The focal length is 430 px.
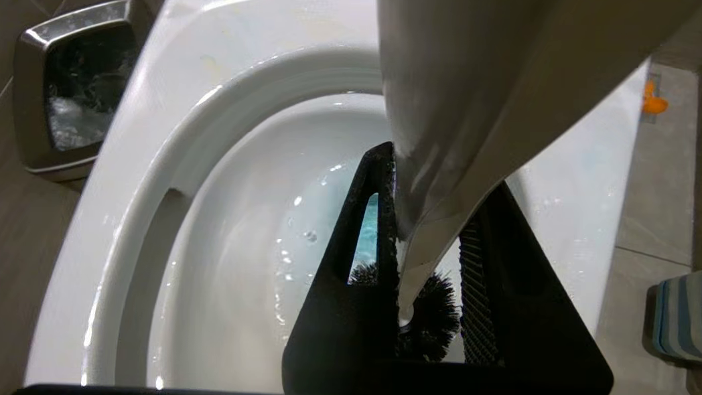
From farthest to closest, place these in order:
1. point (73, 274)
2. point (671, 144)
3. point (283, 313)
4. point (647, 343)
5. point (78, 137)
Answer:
point (671, 144), point (647, 343), point (78, 137), point (283, 313), point (73, 274)

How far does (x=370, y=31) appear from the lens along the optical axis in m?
0.34

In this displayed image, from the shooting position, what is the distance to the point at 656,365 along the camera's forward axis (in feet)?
1.96

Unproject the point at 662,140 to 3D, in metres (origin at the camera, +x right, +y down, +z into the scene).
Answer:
(0.532, -0.096, 0.690)

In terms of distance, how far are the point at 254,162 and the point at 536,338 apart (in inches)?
14.69

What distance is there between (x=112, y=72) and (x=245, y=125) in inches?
14.20

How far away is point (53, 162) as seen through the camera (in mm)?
498

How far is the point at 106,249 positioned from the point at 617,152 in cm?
36.8

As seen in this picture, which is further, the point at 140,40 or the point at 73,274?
the point at 140,40

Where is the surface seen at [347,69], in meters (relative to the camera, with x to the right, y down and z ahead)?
(-0.003, -0.110, 0.368)

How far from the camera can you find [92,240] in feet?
1.06

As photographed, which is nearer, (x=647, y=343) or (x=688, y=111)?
(x=647, y=343)

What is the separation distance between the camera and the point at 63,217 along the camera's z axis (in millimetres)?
717

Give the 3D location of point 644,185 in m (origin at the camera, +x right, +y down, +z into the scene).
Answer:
(0.482, -0.019, 0.670)

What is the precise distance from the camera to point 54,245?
2.341 ft

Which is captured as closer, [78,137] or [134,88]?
[134,88]

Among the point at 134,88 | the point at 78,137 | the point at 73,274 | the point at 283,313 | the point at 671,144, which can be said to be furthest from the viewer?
the point at 671,144

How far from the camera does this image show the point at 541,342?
7.0 centimetres

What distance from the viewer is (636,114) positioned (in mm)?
294

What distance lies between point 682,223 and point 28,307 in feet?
3.36

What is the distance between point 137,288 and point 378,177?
29.1 cm

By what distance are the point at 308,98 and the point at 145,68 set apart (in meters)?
0.14

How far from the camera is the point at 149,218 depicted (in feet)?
1.13
